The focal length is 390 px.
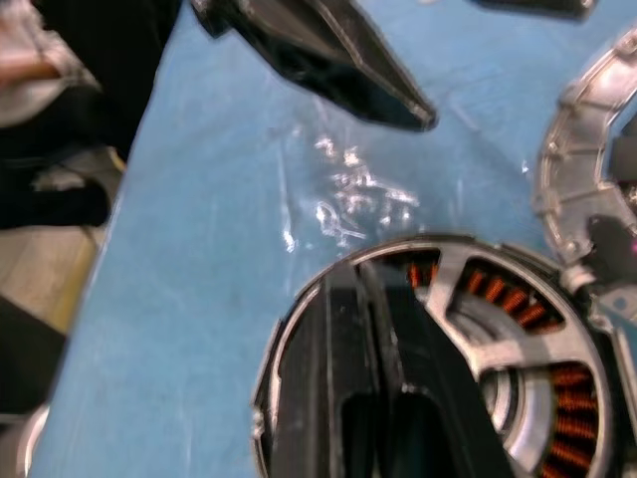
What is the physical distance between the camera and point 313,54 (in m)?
0.102

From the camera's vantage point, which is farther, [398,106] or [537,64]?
[537,64]

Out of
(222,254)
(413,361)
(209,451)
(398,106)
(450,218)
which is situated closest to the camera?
(413,361)

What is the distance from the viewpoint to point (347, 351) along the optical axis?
64 millimetres

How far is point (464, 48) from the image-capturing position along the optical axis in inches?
9.02

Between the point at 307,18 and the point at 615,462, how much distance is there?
0.419ft

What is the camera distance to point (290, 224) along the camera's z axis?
7.16 inches

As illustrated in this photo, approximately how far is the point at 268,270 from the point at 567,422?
0.374 feet

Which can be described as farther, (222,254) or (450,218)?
(222,254)

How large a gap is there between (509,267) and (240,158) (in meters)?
0.160

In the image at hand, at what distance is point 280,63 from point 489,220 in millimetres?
95

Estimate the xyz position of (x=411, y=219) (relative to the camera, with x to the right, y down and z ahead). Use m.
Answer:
(0.041, -0.010, 0.163)

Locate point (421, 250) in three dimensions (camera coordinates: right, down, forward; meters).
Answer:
(0.033, 0.002, 0.118)

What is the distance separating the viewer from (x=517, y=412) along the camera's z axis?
0.101 meters

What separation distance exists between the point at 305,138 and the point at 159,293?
4.35 inches

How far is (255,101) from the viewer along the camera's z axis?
0.859 ft

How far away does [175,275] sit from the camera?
18.1 cm

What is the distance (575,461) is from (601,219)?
58 millimetres

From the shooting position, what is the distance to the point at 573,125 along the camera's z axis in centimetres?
11.0

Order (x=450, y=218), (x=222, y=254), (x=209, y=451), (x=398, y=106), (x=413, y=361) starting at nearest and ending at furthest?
(x=413, y=361)
(x=398, y=106)
(x=209, y=451)
(x=450, y=218)
(x=222, y=254)

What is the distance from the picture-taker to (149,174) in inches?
9.60

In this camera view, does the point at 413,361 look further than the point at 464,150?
No

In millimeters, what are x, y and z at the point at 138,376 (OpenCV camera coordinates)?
(-69, 52, 156)
